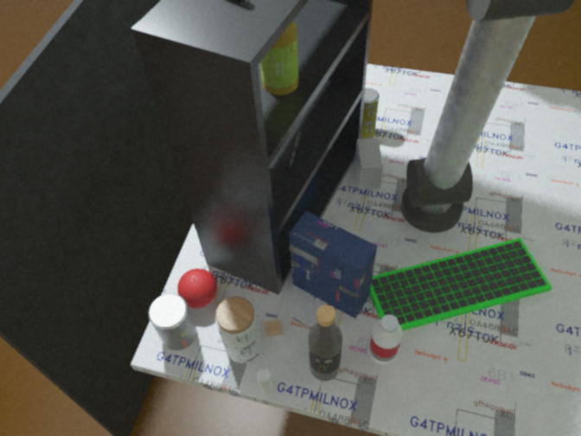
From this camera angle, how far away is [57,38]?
1.126m

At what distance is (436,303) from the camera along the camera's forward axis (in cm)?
112.9

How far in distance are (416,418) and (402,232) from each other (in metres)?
0.410

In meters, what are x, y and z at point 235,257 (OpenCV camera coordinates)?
(-0.112, 0.080, 1.128)

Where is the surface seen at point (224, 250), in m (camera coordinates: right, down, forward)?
(-0.135, 0.066, 1.128)

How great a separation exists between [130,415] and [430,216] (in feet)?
4.094

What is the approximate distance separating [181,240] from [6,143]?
1007mm

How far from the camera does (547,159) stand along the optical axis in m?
1.360

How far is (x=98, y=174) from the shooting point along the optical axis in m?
1.375

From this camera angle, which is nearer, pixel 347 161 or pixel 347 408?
pixel 347 408

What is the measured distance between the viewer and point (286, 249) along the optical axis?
121.8cm

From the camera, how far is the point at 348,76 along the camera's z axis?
1208 mm

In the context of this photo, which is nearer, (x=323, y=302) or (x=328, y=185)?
(x=323, y=302)

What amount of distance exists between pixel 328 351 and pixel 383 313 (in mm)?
217

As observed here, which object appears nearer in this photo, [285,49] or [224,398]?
[285,49]

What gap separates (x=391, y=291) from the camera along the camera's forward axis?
1.148m

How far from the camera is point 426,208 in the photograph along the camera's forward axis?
48.33 inches
